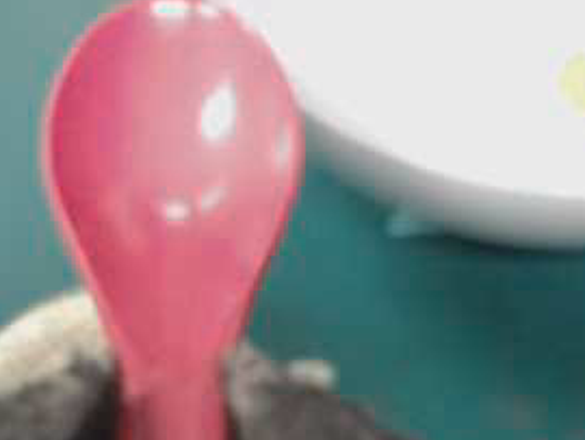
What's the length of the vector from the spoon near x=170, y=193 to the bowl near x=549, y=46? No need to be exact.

About 169 millimetres.

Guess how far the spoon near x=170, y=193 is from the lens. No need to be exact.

About 203 millimetres.

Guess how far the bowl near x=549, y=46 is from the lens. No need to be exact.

About 348 millimetres.

